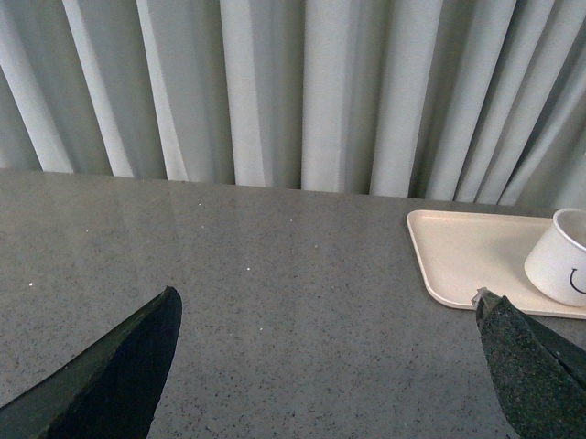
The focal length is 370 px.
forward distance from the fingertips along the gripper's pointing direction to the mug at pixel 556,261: 0.25 metres
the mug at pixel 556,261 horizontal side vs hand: Right
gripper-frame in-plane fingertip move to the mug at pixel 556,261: Right: 0.29 metres, then down: 0.17 metres
